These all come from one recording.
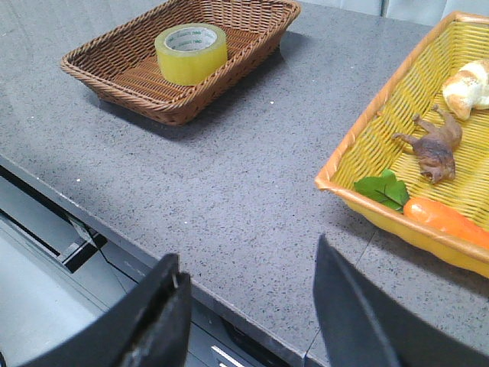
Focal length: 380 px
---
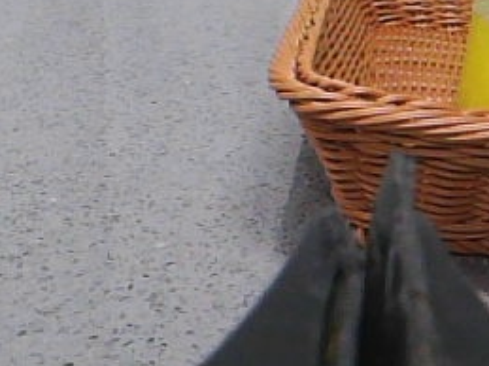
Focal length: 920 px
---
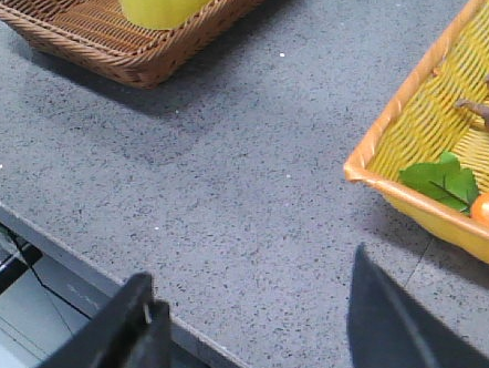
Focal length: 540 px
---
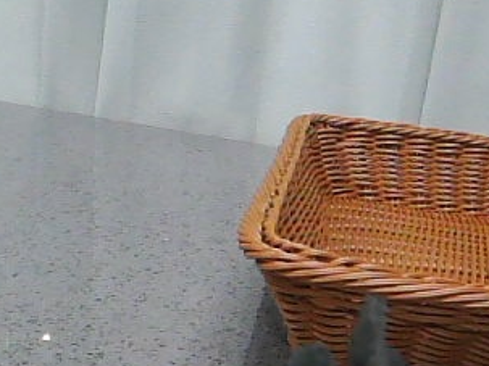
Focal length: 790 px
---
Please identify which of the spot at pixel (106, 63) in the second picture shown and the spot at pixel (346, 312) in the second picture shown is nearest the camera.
The spot at pixel (346, 312) in the second picture shown
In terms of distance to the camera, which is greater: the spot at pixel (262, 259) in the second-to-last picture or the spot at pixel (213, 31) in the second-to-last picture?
The spot at pixel (213, 31) in the second-to-last picture
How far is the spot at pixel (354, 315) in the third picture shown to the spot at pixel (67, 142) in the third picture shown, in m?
0.436 m
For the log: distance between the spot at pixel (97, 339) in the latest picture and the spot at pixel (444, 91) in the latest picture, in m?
0.493 m
